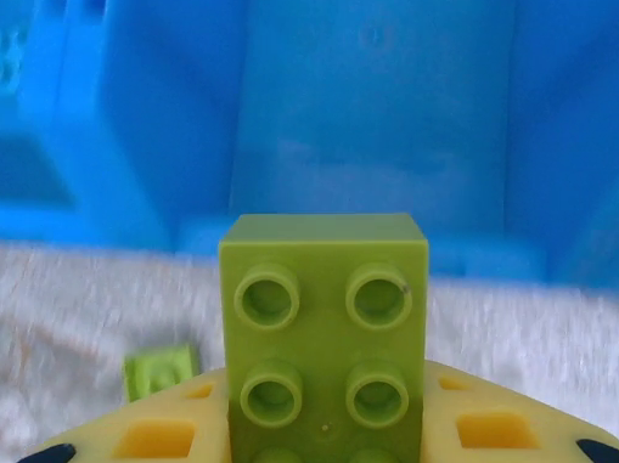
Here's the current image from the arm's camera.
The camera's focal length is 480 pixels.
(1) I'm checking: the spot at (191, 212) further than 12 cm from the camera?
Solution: yes
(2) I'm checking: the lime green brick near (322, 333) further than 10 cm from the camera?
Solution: no
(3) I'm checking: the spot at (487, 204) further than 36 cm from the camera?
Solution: no
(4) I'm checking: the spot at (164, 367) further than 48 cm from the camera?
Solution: no
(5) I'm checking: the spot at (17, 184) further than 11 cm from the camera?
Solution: yes
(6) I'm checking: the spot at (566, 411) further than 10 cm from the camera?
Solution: yes
